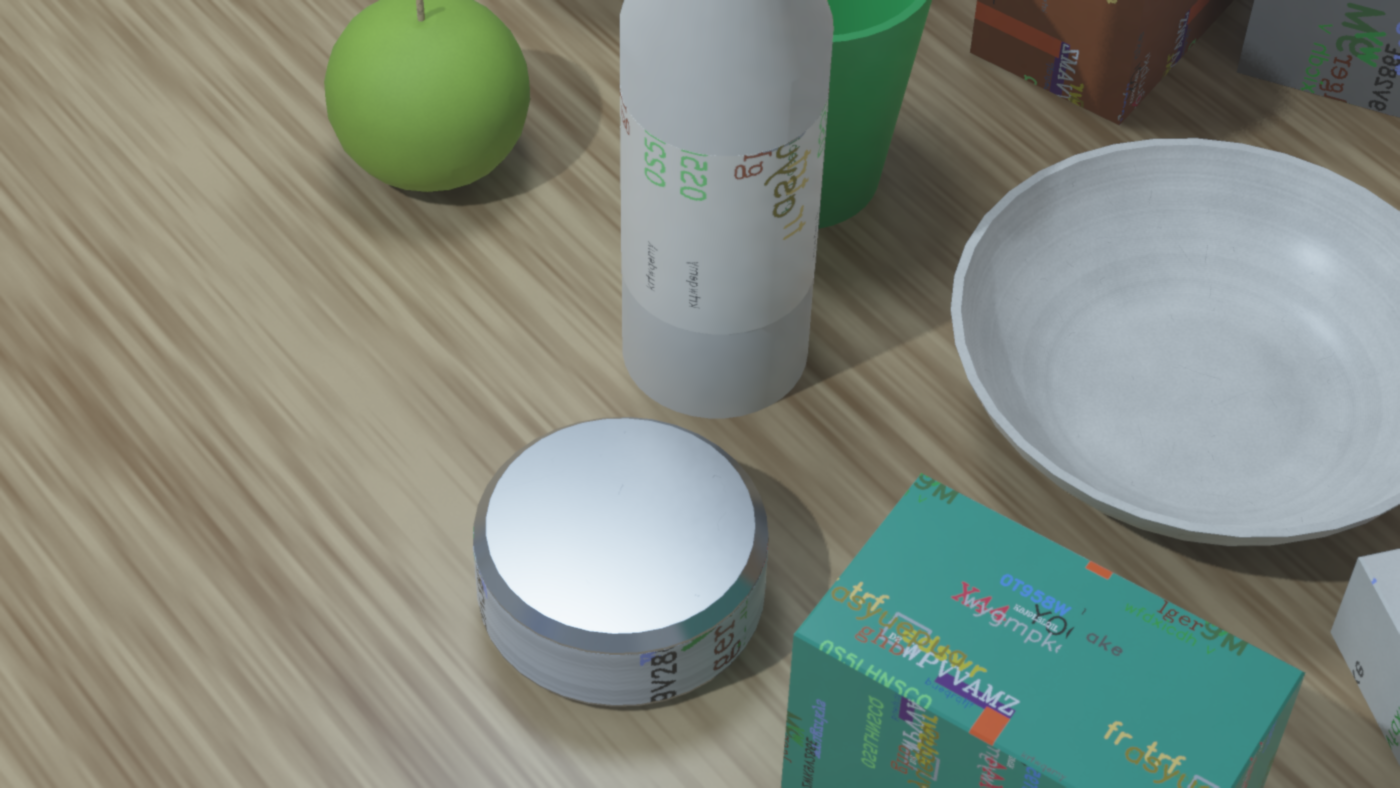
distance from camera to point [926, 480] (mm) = 666
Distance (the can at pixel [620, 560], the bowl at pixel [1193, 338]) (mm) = 218
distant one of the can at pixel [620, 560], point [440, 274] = point [440, 274]
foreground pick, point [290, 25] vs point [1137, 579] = point [1137, 579]
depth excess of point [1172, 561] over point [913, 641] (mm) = 114
